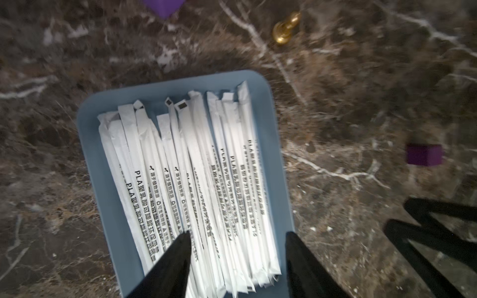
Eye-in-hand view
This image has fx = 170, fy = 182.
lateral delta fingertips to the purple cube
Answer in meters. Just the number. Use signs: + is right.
+0.290

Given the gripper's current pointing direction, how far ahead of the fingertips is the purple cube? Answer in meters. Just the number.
0.158

